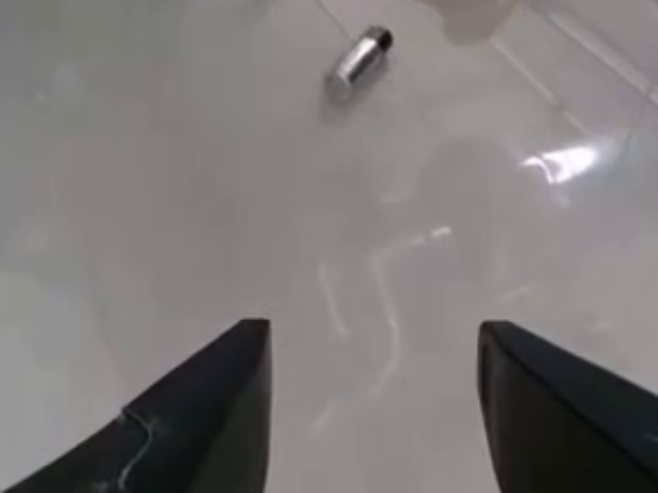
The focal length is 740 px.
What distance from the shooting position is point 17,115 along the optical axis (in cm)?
30.3

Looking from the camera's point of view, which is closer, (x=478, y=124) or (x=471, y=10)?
(x=478, y=124)

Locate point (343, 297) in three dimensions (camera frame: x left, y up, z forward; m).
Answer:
(-0.005, -0.017, 0.256)

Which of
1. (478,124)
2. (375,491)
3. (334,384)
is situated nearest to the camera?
(375,491)

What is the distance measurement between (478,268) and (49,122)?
18.2cm

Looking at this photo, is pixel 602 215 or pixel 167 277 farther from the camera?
pixel 602 215

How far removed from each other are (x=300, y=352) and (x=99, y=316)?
0.219 feet

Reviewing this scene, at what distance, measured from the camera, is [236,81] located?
1.090 ft

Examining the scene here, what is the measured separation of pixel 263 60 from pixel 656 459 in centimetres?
30.5

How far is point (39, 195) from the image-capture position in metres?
0.27

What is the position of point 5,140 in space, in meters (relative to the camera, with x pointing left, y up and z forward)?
(0.130, 0.043, 0.291)

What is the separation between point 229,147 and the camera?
0.990ft

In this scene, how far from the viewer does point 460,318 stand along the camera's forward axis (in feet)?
0.84

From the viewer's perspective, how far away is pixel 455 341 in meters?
0.25

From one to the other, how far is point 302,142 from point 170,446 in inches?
9.80

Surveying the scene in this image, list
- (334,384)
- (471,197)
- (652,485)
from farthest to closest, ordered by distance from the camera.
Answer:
(471,197), (334,384), (652,485)

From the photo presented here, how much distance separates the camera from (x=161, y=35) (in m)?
0.35

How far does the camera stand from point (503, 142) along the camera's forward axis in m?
0.32

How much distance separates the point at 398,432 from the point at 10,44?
0.825ft

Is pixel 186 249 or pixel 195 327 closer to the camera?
pixel 195 327

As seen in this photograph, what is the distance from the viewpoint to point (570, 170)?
1.031 feet

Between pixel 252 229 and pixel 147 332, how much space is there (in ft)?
0.19

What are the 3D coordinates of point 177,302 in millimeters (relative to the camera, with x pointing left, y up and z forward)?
(51, -19, 247)
